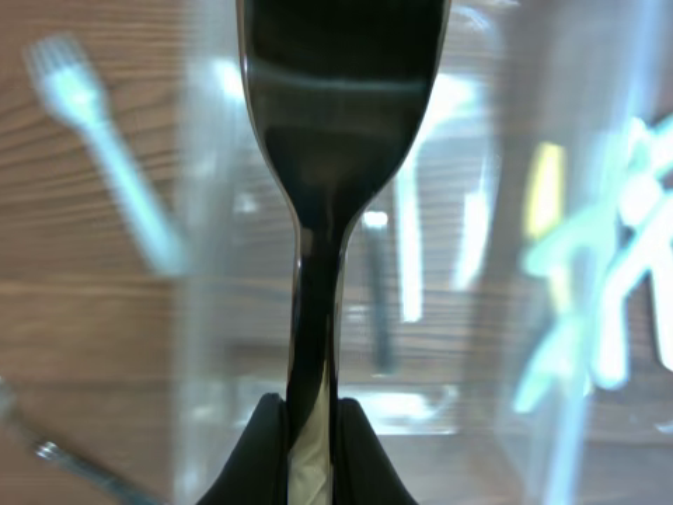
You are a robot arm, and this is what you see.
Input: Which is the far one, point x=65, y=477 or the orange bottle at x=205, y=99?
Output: Orange bottle not found
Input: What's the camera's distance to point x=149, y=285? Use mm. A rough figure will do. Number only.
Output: 290
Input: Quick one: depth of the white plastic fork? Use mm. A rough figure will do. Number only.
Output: 269
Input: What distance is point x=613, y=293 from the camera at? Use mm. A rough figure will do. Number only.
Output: 306
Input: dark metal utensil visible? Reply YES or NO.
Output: YES
